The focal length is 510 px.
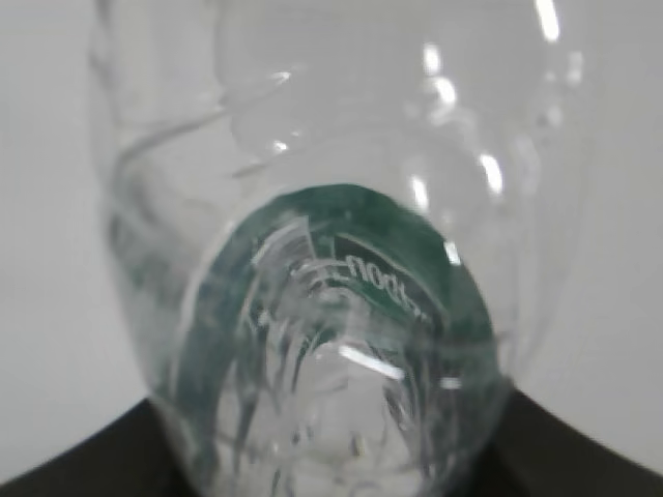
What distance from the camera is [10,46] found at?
421mm

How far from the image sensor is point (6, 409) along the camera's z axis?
0.401 meters

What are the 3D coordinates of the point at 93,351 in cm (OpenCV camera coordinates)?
(-22.5, 11.4, 47.9)

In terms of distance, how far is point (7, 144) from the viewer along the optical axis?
0.434m

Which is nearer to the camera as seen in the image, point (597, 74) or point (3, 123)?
point (597, 74)

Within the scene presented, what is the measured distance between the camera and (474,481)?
0.244ft

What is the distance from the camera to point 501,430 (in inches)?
2.95

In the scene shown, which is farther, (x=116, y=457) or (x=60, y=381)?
(x=60, y=381)

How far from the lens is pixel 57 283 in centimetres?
45.9

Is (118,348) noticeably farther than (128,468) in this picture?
Yes

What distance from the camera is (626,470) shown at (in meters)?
0.062

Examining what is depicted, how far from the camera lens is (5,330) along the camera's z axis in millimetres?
421

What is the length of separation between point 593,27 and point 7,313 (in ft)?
1.617

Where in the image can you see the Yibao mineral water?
[332,310]

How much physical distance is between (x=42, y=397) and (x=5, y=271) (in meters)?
0.111

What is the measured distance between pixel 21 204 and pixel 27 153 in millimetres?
45

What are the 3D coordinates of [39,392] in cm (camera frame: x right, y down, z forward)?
(-24.6, 13.6, 42.9)

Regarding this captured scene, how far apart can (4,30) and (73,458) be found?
0.471 meters
